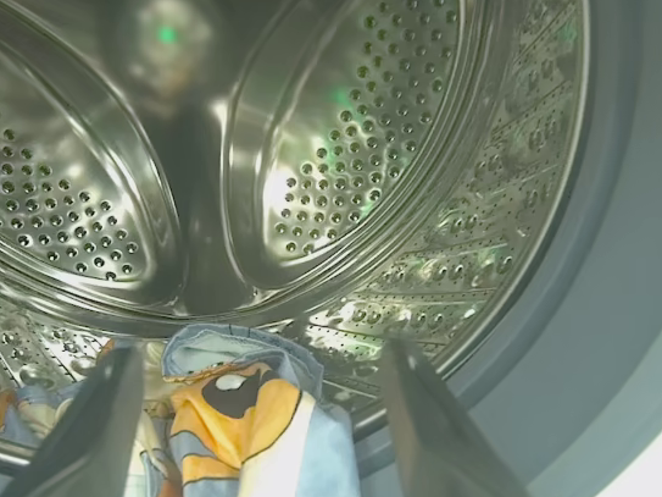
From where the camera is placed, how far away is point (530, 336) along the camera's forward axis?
0.675 feet

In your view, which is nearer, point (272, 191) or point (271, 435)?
point (271, 435)

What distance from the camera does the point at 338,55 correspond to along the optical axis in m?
0.43

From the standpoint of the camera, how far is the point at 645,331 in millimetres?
171

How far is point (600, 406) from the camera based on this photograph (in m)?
0.18

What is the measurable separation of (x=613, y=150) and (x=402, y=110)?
0.29 meters

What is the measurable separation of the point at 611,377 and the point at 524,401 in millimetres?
32

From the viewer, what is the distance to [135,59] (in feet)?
1.36

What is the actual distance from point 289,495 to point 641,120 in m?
0.16

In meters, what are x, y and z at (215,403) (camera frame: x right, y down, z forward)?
(-0.051, 0.069, 0.260)

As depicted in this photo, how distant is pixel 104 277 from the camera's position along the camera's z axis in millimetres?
477

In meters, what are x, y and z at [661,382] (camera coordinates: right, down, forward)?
(0.093, 0.038, 0.176)

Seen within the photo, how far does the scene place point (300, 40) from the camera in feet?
1.40

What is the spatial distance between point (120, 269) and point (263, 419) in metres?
0.30

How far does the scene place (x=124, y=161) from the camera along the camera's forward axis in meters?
0.45

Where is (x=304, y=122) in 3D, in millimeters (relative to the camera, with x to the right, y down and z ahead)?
(-20, -94, 452)

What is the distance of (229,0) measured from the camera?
406 millimetres

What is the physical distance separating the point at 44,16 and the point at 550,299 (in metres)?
0.36

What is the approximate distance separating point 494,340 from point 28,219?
0.36 metres
